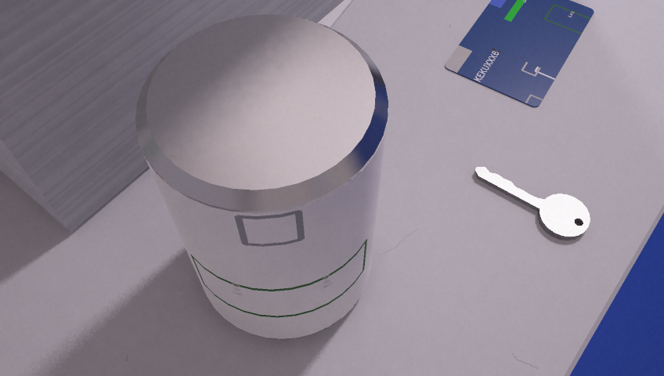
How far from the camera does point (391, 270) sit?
269 millimetres

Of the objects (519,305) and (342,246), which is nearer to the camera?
(342,246)

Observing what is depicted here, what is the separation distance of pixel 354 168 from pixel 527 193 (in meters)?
0.145

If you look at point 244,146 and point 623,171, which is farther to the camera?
point 623,171

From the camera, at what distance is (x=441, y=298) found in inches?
10.31

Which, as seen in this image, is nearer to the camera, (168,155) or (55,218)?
(168,155)

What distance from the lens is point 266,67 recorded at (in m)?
0.184

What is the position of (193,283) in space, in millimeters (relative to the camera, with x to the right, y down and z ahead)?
(-60, 41, 266)

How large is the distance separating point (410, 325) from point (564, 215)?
8.8cm

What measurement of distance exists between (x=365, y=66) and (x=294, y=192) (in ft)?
0.156

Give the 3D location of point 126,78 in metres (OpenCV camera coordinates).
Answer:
(-0.084, -0.044, 0.252)

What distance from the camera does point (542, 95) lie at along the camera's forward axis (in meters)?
0.321

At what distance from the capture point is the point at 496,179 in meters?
0.290

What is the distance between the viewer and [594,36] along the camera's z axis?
0.345 metres

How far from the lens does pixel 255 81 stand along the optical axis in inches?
7.15

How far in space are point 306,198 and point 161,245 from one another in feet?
0.439

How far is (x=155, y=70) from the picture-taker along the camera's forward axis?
0.609 ft
